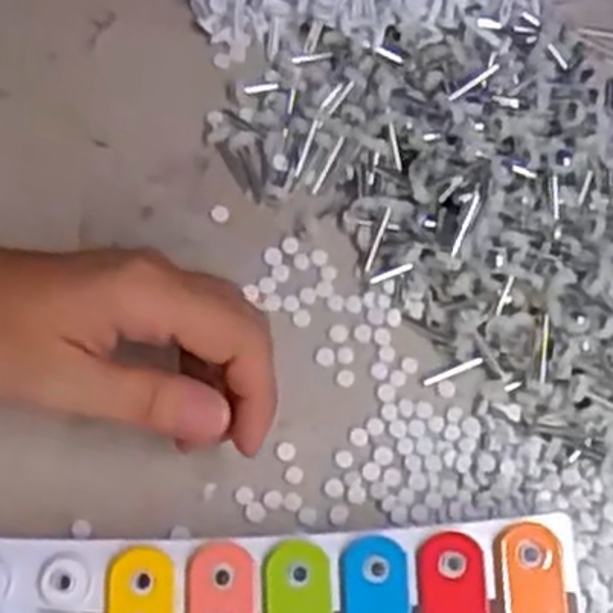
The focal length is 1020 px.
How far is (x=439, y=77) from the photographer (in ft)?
1.50

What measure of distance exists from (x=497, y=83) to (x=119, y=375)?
0.21 meters

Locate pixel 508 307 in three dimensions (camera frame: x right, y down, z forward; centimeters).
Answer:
(8.3, 0.0, 42.1)

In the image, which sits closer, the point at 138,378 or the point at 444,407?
the point at 138,378

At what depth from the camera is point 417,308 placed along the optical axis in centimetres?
43.2

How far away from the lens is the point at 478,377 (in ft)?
1.39

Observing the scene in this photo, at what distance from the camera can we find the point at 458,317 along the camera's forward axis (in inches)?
16.35

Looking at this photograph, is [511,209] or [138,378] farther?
[511,209]

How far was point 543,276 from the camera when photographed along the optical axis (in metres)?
0.42

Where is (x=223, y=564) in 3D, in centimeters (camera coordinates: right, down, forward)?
(-2.9, 9.2, 36.6)

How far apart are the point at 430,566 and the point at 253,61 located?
236 mm

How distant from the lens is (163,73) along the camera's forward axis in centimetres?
46.2

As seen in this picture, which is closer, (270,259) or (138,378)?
(138,378)

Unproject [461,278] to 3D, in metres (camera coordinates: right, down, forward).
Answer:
(0.064, -0.012, 0.420)

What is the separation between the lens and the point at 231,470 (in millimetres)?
411

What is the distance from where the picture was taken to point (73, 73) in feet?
1.52

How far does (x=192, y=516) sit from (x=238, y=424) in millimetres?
64

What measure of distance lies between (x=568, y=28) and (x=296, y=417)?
0.718ft

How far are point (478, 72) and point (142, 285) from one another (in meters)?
0.20

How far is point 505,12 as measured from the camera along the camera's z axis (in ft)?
1.53

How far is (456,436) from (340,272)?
0.09m
